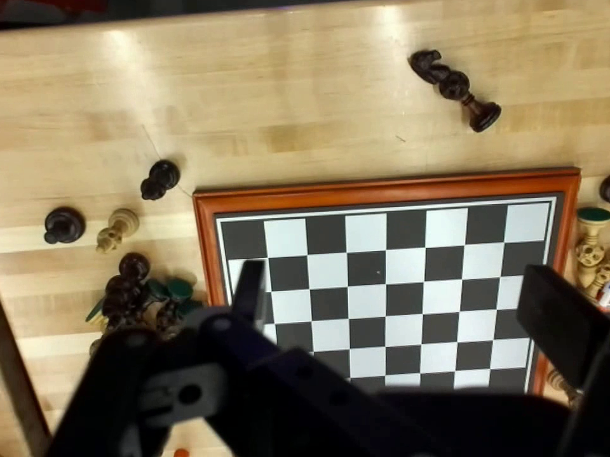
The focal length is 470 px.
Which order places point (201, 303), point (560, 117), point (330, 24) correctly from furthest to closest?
point (201, 303) > point (560, 117) > point (330, 24)

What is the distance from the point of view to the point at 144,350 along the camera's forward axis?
0.334ft

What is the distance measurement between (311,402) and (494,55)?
1.384 ft

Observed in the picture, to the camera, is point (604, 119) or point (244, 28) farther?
point (604, 119)

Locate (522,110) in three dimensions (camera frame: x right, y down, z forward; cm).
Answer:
(20.6, -11.2, 43.8)

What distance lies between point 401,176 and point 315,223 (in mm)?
97

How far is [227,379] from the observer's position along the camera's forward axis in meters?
0.106

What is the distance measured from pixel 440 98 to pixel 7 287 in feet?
1.580

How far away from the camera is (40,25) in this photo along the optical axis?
418 mm

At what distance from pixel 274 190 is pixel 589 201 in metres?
0.323

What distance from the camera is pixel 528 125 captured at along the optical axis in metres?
0.444

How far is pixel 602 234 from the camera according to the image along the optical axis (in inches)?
19.23

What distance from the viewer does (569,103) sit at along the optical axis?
43.7 centimetres

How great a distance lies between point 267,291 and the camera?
0.486 meters

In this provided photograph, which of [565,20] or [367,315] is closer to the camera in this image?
[565,20]

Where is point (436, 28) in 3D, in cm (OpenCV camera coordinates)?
(11.6, -17.7, 41.0)

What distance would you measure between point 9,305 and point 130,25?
1.063ft

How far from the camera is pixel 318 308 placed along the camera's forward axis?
49.5 cm

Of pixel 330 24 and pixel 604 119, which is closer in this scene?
pixel 330 24

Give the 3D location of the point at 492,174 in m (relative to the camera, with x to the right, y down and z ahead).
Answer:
(0.185, -0.053, 0.459)

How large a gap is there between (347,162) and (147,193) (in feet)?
0.613

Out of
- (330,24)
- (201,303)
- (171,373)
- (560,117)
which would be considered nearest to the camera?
(171,373)

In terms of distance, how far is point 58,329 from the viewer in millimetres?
517
